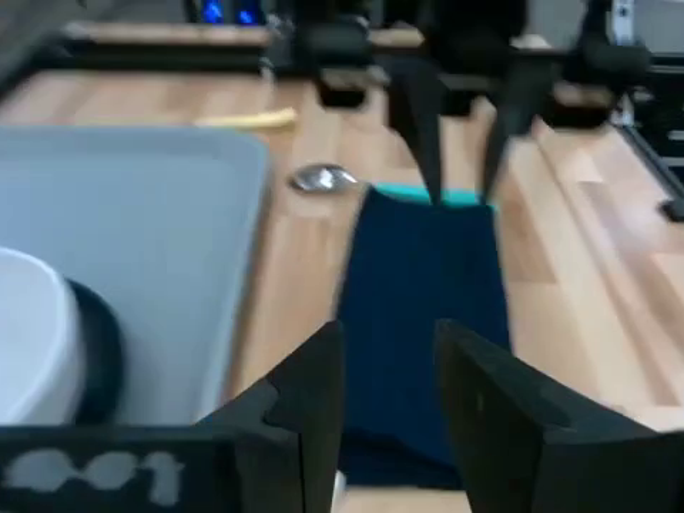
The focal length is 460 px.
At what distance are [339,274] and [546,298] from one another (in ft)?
0.50

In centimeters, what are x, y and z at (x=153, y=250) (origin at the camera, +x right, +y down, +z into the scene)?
(-14.8, -0.5, 36.6)

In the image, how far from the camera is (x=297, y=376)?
0.247ft

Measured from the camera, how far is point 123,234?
0.38 meters

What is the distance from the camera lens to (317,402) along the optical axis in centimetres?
6.8

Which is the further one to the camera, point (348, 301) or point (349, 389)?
point (348, 301)

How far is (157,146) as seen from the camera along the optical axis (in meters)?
0.47

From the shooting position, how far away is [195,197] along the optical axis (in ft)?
1.37

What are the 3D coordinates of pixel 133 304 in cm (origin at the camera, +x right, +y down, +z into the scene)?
(-14.6, 3.4, 32.6)

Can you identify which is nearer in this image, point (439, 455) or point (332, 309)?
point (439, 455)

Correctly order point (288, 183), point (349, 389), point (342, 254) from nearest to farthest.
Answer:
point (349, 389) < point (342, 254) < point (288, 183)

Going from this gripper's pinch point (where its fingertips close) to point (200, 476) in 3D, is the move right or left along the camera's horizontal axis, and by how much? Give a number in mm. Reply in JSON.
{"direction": "left", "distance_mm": 24}

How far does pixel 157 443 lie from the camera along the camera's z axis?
0.04 metres

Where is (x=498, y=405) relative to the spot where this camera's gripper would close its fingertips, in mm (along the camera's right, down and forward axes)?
(11, 2, -39)

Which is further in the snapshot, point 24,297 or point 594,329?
point 594,329

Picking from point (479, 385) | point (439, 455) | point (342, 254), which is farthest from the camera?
point (342, 254)

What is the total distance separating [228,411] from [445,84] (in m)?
0.26

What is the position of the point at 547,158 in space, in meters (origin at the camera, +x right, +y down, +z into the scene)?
(0.214, -0.101, 0.475)

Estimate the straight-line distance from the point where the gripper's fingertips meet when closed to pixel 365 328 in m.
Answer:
0.20

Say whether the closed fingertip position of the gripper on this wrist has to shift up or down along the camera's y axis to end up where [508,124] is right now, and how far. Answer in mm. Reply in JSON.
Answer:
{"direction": "up", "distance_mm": 93}

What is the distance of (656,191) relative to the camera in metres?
0.43

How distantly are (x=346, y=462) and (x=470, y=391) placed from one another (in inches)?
7.32

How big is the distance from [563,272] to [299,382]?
0.33 m

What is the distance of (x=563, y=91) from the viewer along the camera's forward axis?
0.27 meters

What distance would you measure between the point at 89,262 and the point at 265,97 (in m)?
0.31

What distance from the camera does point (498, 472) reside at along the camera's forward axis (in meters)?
0.07

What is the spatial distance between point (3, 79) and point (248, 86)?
29.1 centimetres
